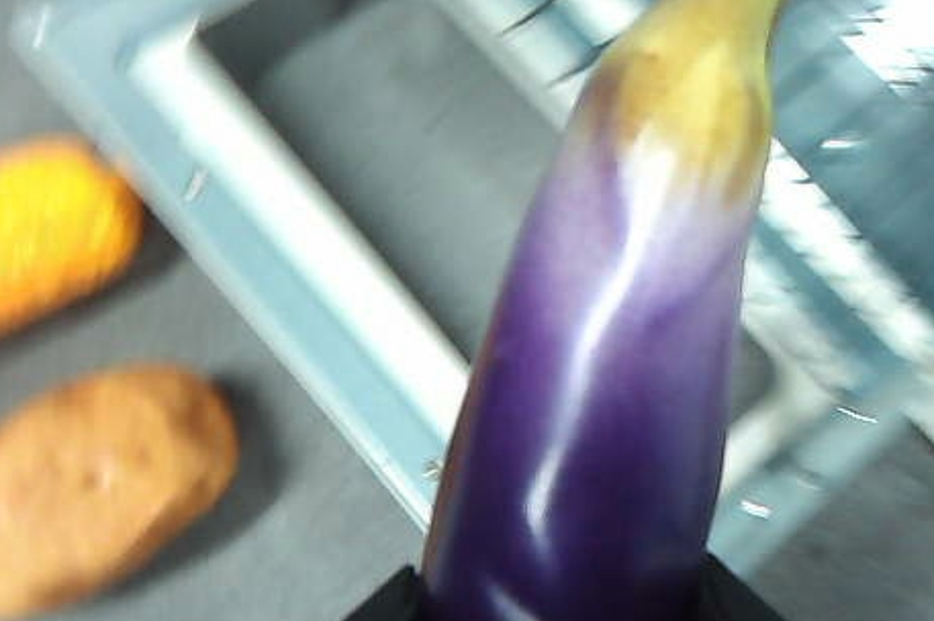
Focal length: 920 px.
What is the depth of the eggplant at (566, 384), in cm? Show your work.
Real size ~ 2.7 cm
Opposite edges: (475, 374), (727, 402)
Size in pixels = sqrt((727 - 475)**2 + (402 - 374)**2) = 254 px
Distance = focal length * real size / size in pixels = 920 * 2.7 / 254 = 9.8 cm
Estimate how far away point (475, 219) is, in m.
0.352
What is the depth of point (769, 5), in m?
0.104
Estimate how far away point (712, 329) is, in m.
0.096
